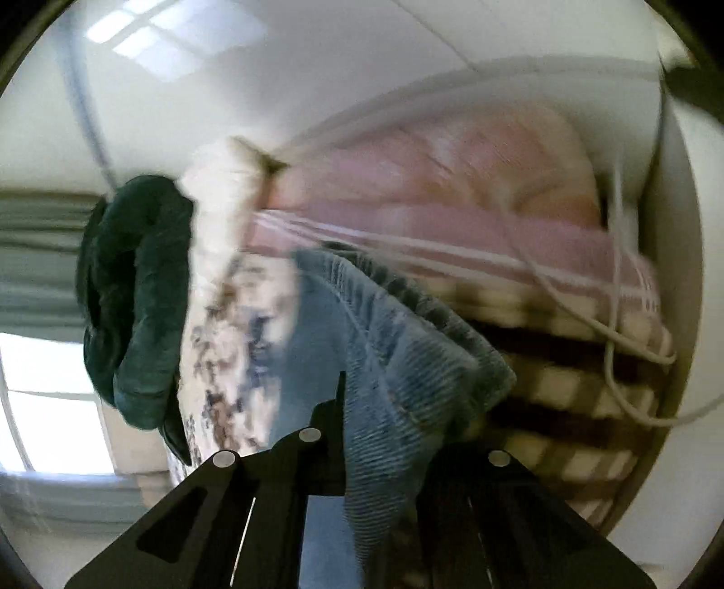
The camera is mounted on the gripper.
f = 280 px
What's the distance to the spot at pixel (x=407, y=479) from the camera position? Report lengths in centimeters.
approx. 6.8 centimeters
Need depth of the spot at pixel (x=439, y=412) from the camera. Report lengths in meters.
approx. 0.077 meters
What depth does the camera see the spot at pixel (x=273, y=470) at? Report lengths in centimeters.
approx. 6.4 centimeters
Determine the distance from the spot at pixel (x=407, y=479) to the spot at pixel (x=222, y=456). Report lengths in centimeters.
approx. 5.4 centimeters
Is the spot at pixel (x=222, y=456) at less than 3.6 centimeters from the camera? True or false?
false
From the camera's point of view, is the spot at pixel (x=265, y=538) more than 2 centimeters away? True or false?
true
